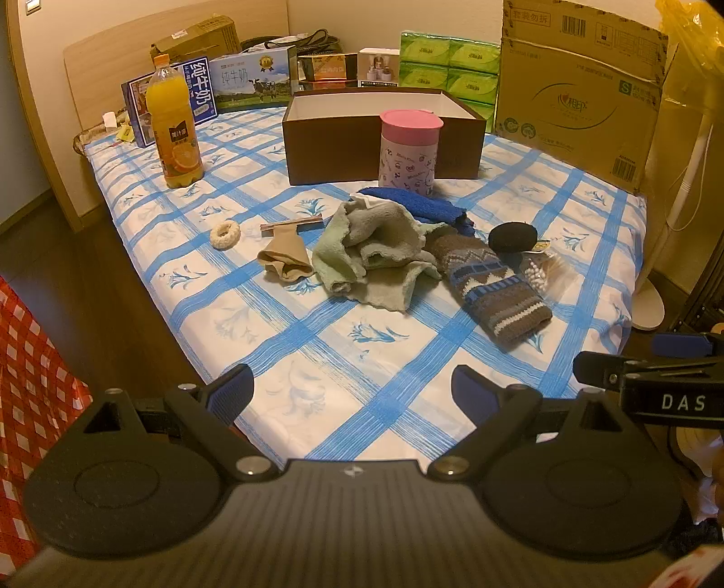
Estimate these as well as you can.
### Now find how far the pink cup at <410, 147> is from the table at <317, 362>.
approximately 12.0in

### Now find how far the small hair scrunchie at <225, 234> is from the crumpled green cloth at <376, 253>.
approximately 9.2in

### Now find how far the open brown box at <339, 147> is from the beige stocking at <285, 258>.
approximately 9.3in

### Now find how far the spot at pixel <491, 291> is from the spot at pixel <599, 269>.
approximately 8.3in

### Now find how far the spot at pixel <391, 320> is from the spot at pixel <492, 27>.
approximately 51.5in

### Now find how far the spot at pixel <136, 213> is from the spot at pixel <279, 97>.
approximately 25.7in

